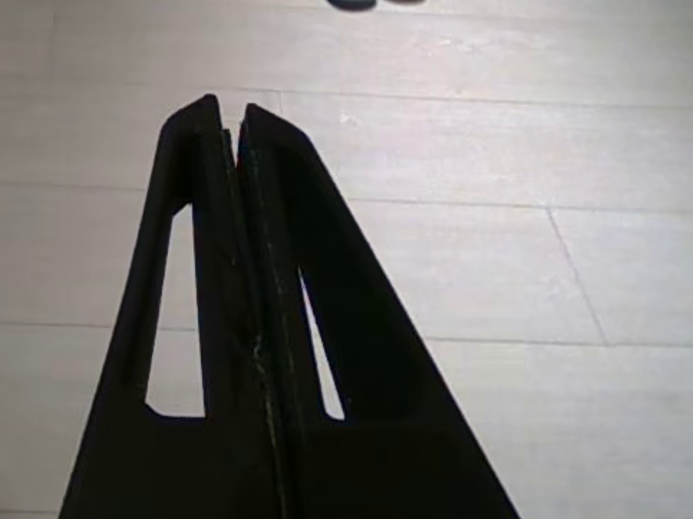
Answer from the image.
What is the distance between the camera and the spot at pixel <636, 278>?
1094 millimeters.

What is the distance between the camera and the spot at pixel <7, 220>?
956 millimeters.

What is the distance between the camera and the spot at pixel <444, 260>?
1054 millimeters.

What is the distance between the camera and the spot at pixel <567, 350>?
1001 millimeters.

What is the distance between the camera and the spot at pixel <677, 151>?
1267 millimeters.

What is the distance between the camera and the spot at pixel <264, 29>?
1285 millimeters.

